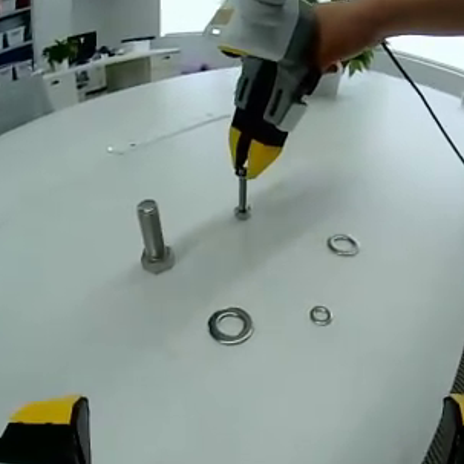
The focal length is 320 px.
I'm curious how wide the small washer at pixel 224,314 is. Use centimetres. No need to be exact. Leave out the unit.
3
